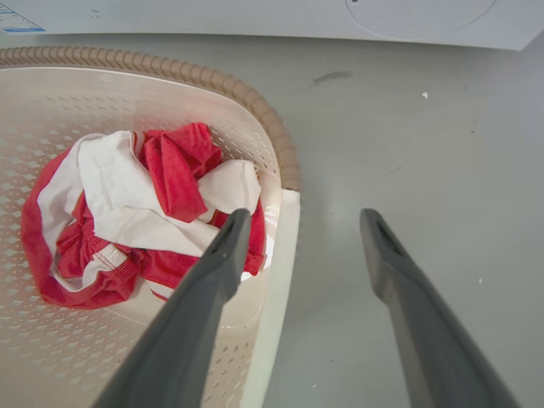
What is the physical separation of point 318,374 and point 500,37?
0.363 metres

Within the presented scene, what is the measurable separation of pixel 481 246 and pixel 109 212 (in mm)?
357

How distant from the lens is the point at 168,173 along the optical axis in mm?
246

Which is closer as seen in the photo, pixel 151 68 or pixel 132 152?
pixel 151 68

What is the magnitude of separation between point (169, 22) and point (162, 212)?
21.3cm

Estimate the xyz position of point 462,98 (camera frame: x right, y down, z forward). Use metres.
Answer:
(0.198, -0.110, 0.271)

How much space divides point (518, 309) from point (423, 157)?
0.173 metres

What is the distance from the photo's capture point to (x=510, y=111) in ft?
0.848

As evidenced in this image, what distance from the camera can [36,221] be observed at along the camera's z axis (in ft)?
0.956

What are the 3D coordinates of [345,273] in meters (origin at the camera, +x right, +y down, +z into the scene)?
(0.075, 0.071, 0.284)

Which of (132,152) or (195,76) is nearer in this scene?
(195,76)

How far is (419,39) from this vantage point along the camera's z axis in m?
0.252

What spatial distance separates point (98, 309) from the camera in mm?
323

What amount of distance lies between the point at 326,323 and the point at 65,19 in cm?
45.4

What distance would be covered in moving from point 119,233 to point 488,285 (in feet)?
1.168

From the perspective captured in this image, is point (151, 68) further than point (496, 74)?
No

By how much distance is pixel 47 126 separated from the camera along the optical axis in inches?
11.41

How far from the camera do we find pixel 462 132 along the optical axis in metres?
0.268

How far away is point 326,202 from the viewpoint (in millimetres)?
295

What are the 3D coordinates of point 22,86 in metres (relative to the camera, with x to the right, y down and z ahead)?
(-0.209, -0.098, 0.245)

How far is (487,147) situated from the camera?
26.1 centimetres
